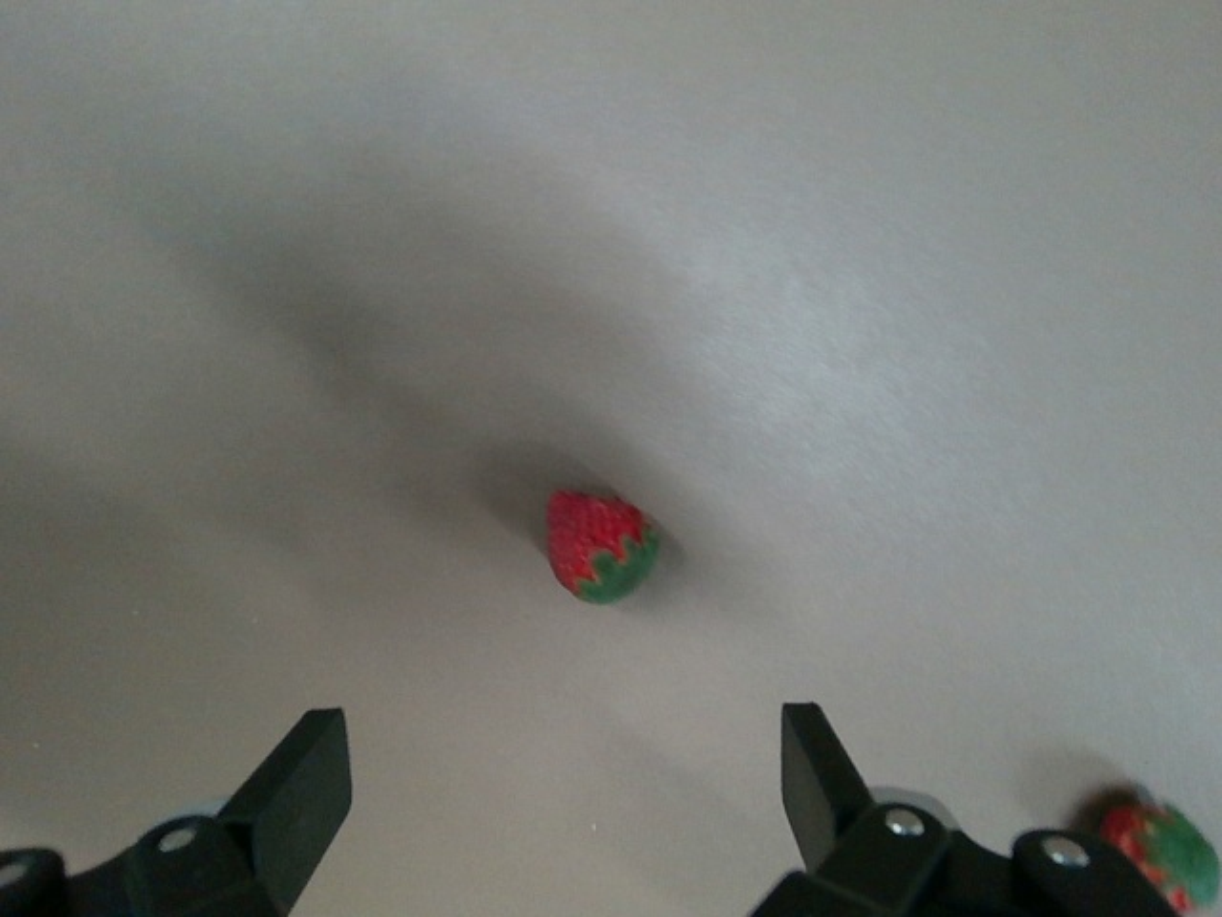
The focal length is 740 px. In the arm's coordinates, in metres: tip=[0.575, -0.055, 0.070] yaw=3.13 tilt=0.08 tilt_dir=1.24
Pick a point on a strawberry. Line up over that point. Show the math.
Strawberry: pixel (600, 549)
Going straight down, the gripper lands at: (585, 606)
Gap right in the picture ~ 0.006 m
Gap up in the picture ~ 0.025 m
Picture right, in the arm's axes = (cos(yaw), sin(yaw)) = (cos(3.13), sin(3.13)) = (-1.000, 0.012)
Picture up, in the arm's axes = (-sin(yaw), cos(yaw)) = (-0.012, -1.000)
Move = gap right * picture right + gap up * picture up = 0.006 * (-1.000, 0.012) + 0.025 * (-0.012, -1.000) = (-0.006, -0.025) m
Goal = tip + move = (0.575, -0.055) + (-0.006, -0.025) = (0.569, -0.080) m
Length of the move = sqrt((-0.006)**2 + (-0.025)**2) = 0.026 m
Lined up before moving (within 0.02 m)? 0.026 >= 0.02, so no
